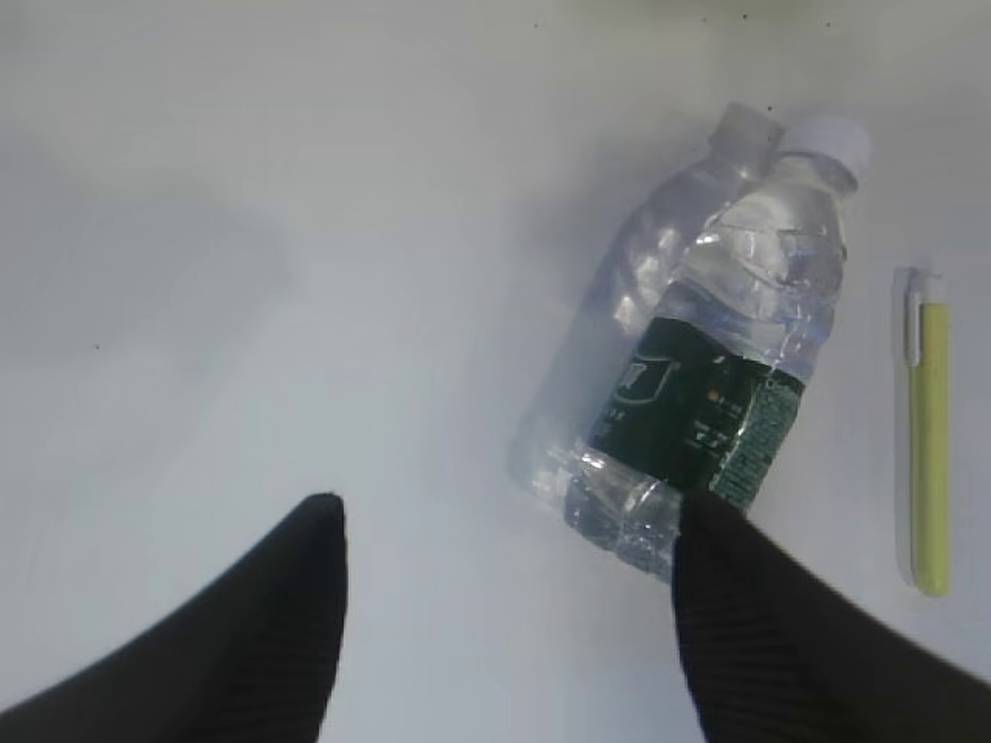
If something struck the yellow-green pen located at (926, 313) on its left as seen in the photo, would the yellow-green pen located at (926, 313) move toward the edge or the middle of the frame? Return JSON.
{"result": "the edge"}
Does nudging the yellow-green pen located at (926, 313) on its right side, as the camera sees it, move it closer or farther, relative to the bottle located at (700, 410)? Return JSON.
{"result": "closer"}
